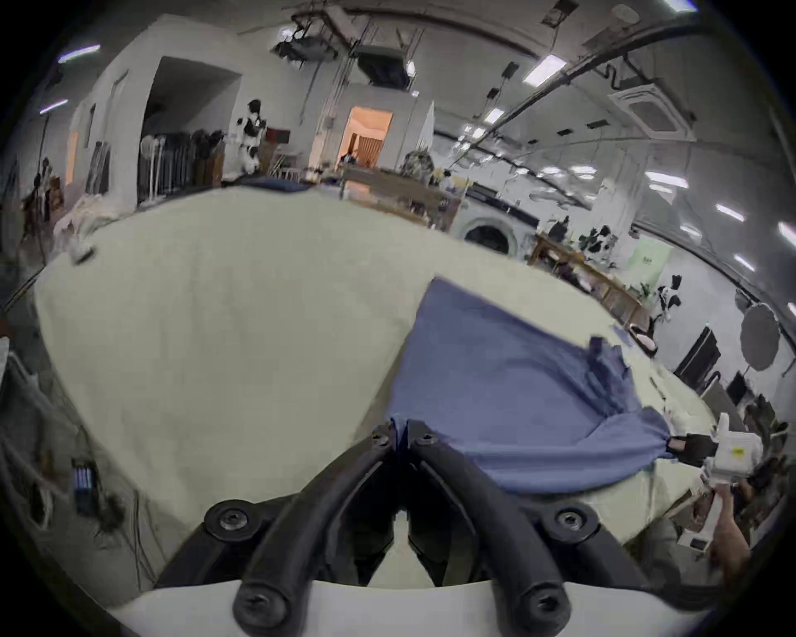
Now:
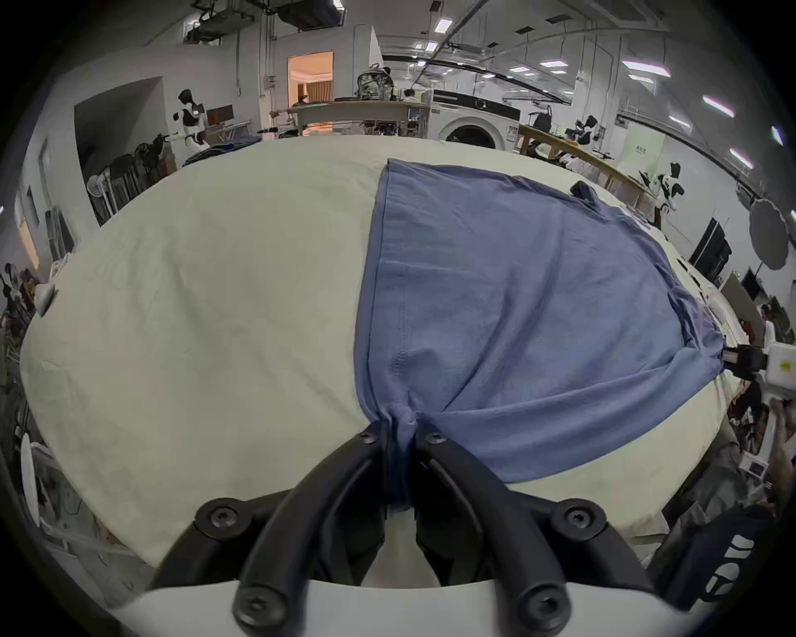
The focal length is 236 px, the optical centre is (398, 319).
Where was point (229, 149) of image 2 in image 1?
[281, 189]
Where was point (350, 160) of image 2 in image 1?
[383, 254]
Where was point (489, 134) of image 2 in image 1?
[506, 237]
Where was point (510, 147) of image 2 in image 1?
[522, 253]
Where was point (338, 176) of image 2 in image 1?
[372, 272]
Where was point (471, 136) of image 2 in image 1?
[490, 237]
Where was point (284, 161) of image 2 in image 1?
[329, 232]
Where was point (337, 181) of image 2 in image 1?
[371, 278]
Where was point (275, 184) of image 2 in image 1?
[321, 261]
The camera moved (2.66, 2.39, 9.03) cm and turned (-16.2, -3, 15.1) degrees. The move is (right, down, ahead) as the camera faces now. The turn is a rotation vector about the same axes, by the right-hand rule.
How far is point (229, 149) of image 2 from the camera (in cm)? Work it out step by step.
Same point in image 1: (281, 189)
Lens distortion: too large to triangulate
Estimated depth: about 55.6 cm
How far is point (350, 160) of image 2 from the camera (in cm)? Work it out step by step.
Same point in image 1: (383, 254)
Lens distortion: too large to triangulate
Estimated depth: about 38.1 cm
